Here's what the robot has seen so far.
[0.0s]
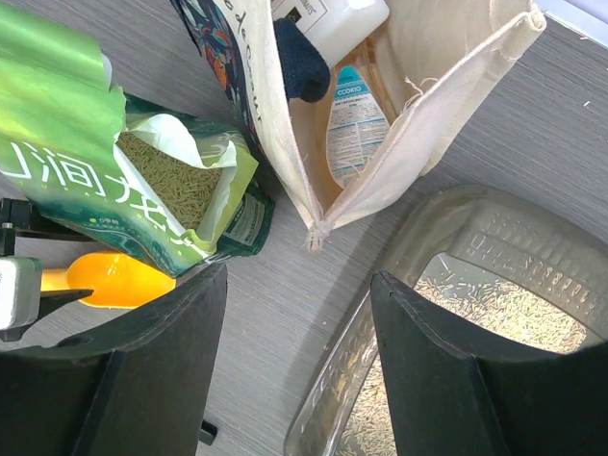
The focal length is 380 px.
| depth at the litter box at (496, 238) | 333 mm |
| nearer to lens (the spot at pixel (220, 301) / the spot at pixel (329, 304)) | The spot at pixel (220, 301) |
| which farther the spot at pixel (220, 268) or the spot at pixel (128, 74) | The spot at pixel (128, 74) |
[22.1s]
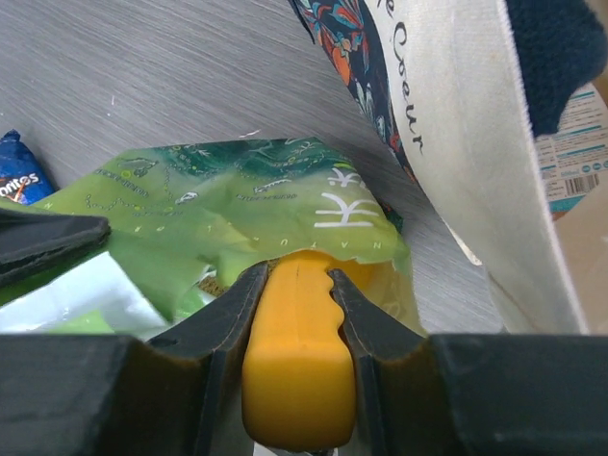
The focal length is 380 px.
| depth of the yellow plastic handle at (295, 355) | 73 mm |
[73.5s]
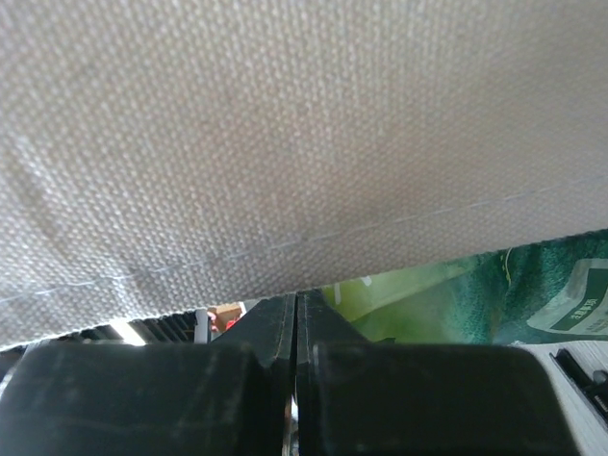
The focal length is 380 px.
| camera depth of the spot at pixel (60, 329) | 63 mm |
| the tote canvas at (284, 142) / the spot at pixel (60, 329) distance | 49 mm |
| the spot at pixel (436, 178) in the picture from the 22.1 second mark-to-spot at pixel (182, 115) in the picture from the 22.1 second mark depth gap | 265 mm |
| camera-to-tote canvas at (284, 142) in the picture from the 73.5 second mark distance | 55 mm |
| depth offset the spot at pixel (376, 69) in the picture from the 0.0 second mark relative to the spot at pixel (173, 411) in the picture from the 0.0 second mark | 291 mm |
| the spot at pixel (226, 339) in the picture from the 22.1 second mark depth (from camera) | 76 mm |
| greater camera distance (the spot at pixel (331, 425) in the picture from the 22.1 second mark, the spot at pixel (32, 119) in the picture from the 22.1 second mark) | The spot at pixel (32, 119) in the picture from the 22.1 second mark |
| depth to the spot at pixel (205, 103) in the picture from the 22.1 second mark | 391 mm |
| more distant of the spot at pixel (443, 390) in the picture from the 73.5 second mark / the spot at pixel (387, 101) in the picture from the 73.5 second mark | The spot at pixel (387, 101) in the picture from the 73.5 second mark |
